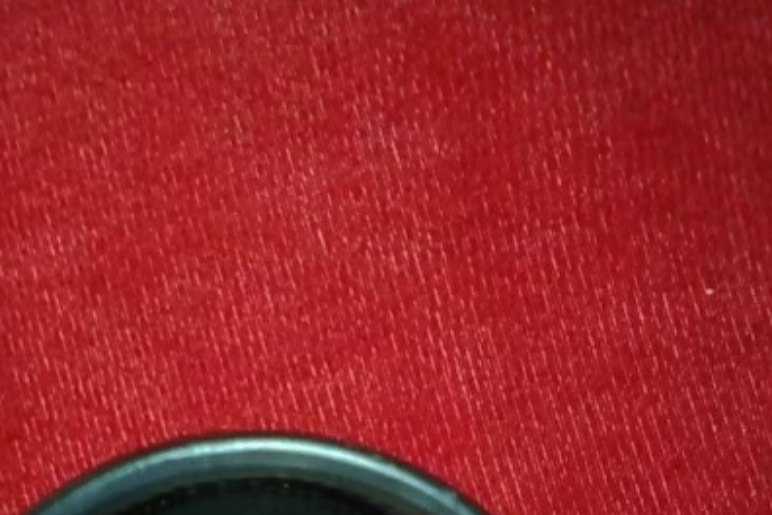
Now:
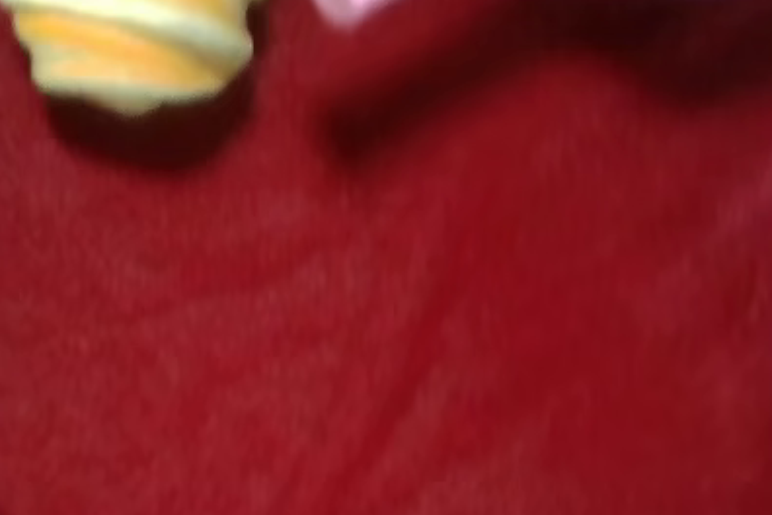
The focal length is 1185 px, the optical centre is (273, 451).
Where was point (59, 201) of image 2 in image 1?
out of view
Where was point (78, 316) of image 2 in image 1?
out of view
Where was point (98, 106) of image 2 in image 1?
out of view
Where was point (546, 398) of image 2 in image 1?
out of view
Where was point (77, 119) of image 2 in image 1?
out of view
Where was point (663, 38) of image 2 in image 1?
out of view
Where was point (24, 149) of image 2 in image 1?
out of view
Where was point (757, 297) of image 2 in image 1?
out of view
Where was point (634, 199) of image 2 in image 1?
out of view
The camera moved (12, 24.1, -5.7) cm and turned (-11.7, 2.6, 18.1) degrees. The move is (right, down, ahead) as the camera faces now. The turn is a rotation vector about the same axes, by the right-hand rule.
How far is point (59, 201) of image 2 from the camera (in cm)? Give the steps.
Same point in image 1: out of view, so can't triangulate
Estimated depth ≈ 32.8 cm
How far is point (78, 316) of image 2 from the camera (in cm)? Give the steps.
Same point in image 1: out of view, so can't triangulate
Estimated depth ≈ 33.4 cm
